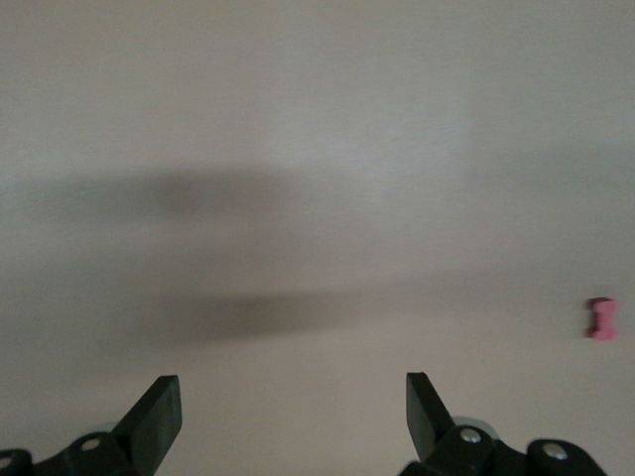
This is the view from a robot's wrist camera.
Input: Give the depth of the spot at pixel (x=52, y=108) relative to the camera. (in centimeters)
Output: 24.1 centimeters
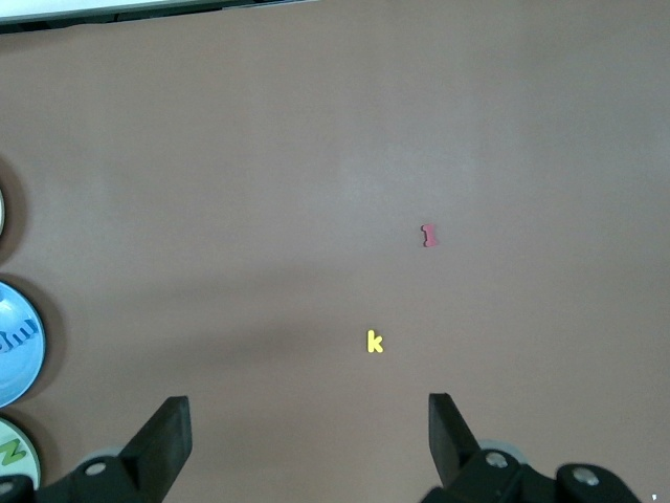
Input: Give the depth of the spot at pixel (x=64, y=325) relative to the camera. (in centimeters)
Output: 59.4 centimeters
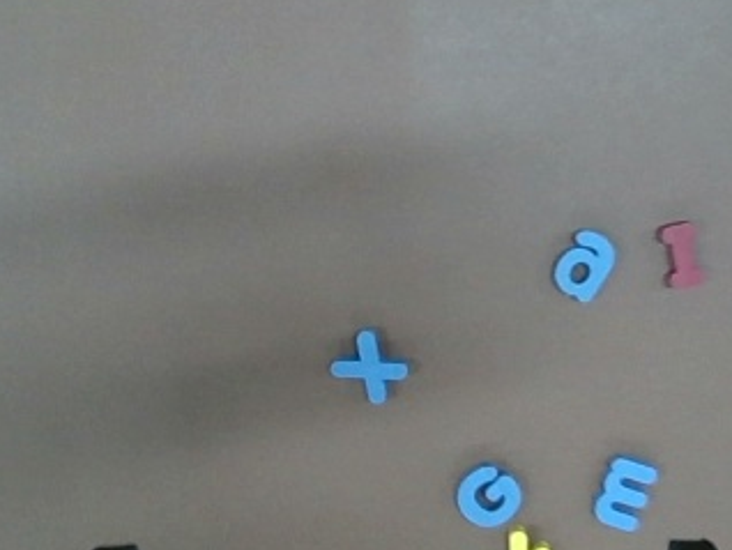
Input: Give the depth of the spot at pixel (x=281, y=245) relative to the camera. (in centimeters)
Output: 44.3 centimeters
